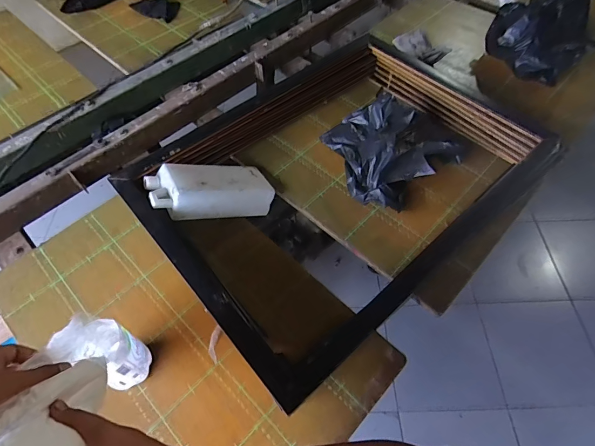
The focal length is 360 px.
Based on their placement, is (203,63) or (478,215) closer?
(478,215)

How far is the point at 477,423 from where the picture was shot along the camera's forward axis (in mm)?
1261

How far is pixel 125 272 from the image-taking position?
0.61m

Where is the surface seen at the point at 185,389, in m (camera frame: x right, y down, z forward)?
(-0.162, 0.240, 0.515)

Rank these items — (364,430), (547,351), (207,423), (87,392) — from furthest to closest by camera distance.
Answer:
(547,351), (364,430), (207,423), (87,392)

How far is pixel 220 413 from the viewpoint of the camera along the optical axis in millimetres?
497

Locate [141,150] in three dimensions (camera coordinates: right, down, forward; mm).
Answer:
(-340, -158, 777)

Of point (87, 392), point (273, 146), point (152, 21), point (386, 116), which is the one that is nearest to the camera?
point (87, 392)

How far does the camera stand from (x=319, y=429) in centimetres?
47.8

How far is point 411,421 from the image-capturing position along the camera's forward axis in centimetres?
128.8

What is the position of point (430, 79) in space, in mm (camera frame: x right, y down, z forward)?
(282, -305, 756)

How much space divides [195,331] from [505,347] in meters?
1.38

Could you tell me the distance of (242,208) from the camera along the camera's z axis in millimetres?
649

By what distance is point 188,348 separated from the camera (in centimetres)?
54.4

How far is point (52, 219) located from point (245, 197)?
0.58m

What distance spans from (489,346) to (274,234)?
1.04 metres

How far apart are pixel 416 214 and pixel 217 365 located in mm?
431

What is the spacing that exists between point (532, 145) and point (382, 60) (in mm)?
374

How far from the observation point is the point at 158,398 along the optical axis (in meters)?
0.51

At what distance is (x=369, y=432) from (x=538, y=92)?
1170 millimetres

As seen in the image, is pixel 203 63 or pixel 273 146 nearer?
pixel 273 146

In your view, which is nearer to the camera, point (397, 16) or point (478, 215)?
point (478, 215)

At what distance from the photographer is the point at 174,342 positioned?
550 millimetres
